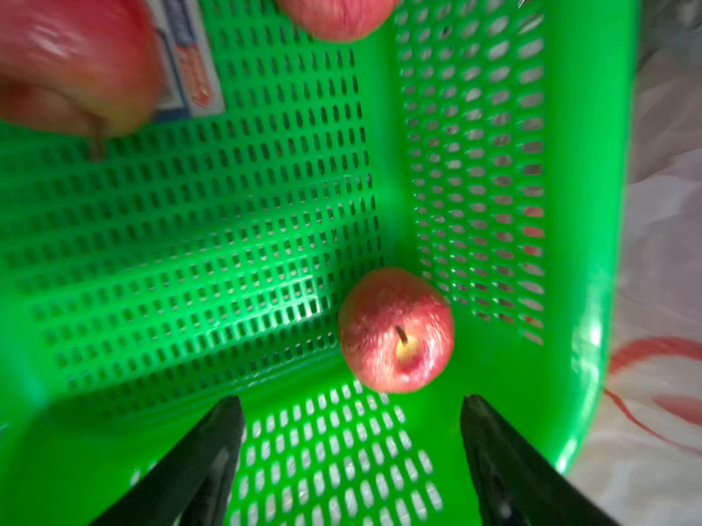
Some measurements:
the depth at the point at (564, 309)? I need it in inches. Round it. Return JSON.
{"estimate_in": 4}
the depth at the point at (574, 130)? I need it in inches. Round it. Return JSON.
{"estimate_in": 4}
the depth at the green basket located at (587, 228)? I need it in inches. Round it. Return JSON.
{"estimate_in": 4}
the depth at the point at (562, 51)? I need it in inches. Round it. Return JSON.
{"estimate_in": 3}
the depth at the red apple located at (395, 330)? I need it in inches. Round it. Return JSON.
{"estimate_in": 5}
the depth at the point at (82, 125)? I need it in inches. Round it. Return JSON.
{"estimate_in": 4}
